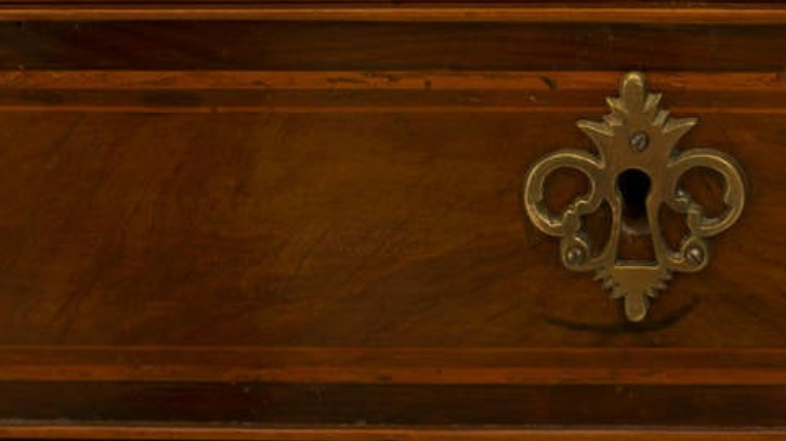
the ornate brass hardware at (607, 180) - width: 2.8 inches
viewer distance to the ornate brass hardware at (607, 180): 21.2 inches
